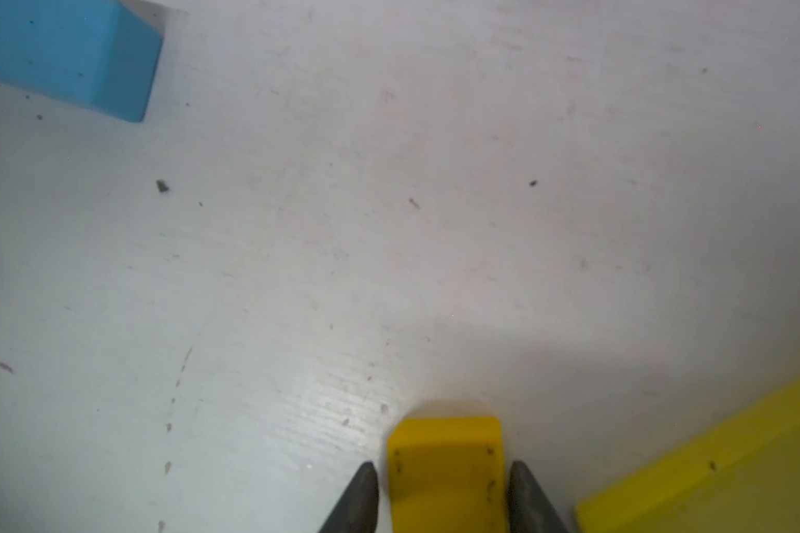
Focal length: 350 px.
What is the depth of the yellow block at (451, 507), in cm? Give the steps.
Real size ≈ 2.7 cm
Edges: (392, 511), (505, 505)
Size in the image = √((505 - 392)² + (511 - 505)²) = 113 px
Distance from the camera = focal length · real size / size in the image = 350 · 2.7 / 113 = 8.4 cm
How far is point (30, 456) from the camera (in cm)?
11.3
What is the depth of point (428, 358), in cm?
9.8
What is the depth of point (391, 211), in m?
0.097
